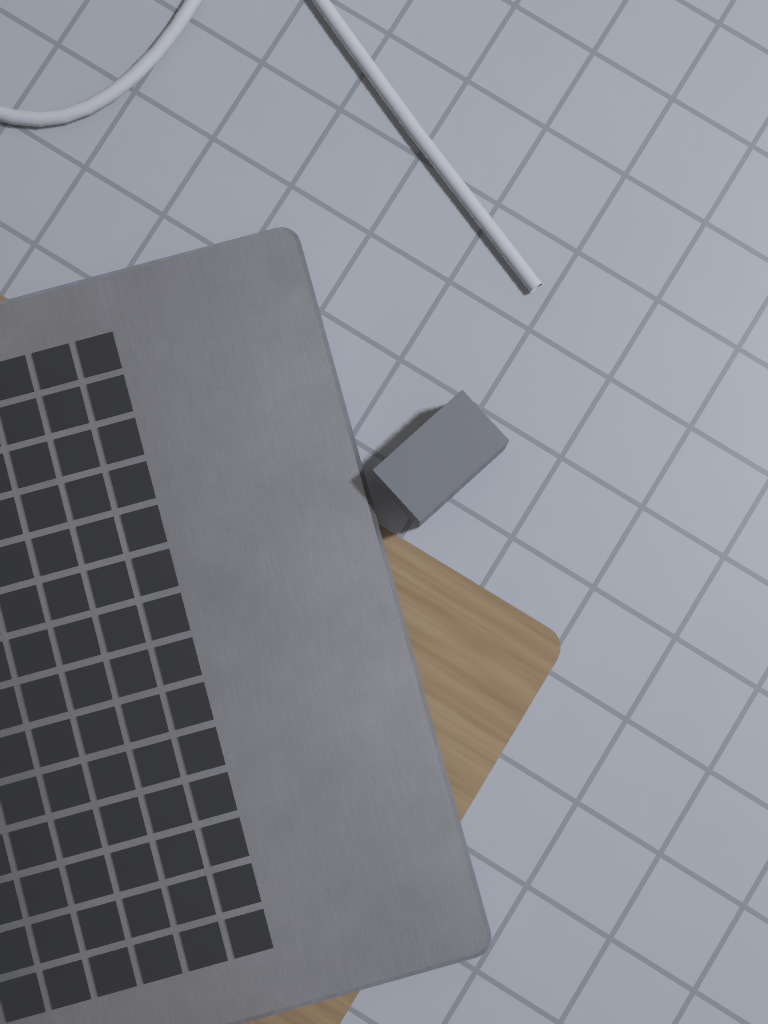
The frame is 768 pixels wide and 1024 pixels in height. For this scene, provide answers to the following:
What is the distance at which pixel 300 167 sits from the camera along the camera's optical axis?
0.703 metres

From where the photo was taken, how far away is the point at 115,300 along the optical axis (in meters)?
0.684

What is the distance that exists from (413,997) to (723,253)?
0.341 metres

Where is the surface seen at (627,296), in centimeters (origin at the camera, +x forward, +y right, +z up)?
(69.7, 10.5, 9.3)

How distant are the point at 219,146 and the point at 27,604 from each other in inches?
8.42

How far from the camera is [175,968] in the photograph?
65.4cm

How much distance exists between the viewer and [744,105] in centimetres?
70.6

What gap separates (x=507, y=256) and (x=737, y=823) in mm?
257

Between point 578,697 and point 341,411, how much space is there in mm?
156

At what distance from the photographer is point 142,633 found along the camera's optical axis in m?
0.668

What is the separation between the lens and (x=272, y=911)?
65.7 cm

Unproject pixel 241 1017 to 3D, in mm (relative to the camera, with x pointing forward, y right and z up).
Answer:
(653, -57, -204)

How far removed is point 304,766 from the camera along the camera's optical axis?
2.177 feet

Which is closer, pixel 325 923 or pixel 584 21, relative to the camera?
pixel 325 923

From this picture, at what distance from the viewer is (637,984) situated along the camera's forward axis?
66.6 cm

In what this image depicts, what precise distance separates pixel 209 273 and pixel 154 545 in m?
0.117

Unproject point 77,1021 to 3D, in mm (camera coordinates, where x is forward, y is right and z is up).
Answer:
(653, -123, -205)

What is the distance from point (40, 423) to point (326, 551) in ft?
0.431

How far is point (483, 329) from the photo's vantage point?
696 millimetres
